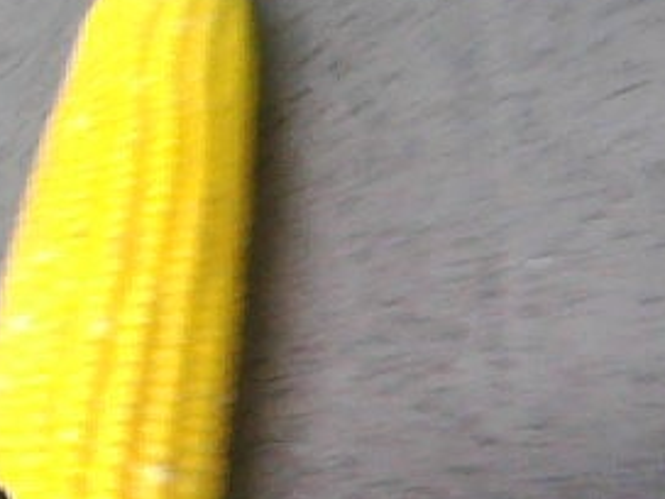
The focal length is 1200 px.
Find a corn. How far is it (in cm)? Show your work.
Location: (106, 377)
Edge pixels: (11, 255), (242, 277)
Size in the image = sqrt((242 - 11)^2 + (277 - 255)^2) = 232 px
Actual size ≈ 4.8 cm
Distance = focal length * actual size / size in the image = 1200 * 4.8 / 232 = 24.8 cm
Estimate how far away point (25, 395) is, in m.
0.232
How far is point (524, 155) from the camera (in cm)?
29.5
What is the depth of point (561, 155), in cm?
29.4
